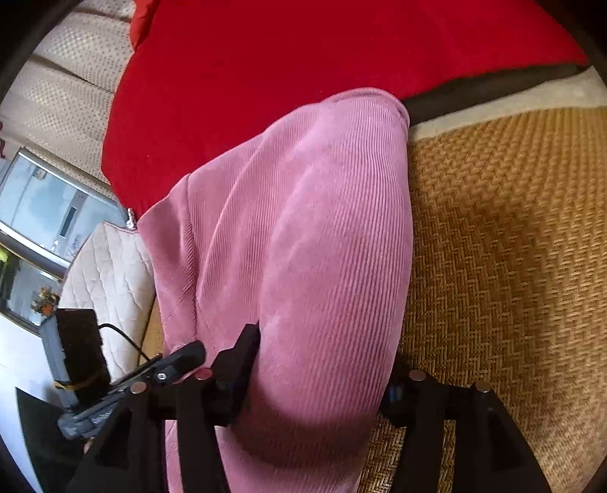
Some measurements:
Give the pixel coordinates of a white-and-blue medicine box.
I don't see any white-and-blue medicine box in this image.

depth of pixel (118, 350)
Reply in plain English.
Estimated at 18.8 in.

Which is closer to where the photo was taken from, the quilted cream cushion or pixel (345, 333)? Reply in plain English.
The nearer one is pixel (345, 333).

